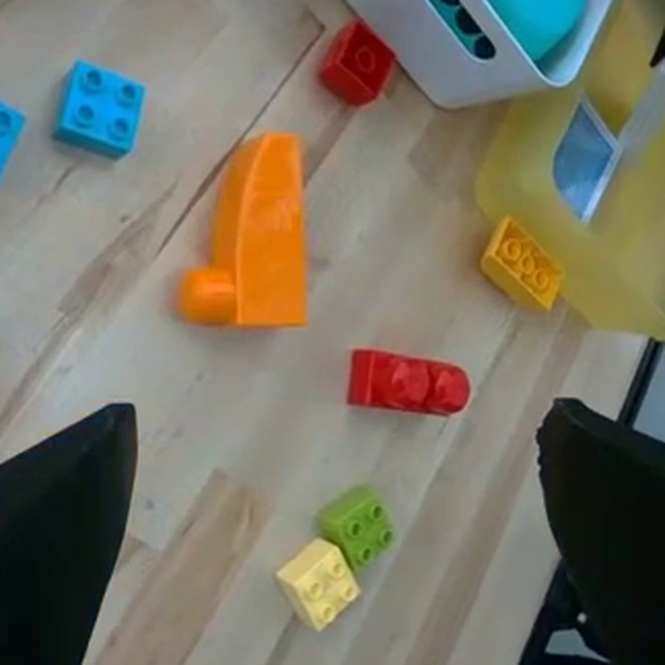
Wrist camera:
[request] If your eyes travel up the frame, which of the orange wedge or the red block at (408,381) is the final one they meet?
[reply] the orange wedge
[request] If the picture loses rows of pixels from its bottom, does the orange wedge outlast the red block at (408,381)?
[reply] yes
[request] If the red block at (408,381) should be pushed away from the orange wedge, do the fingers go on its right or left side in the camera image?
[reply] left
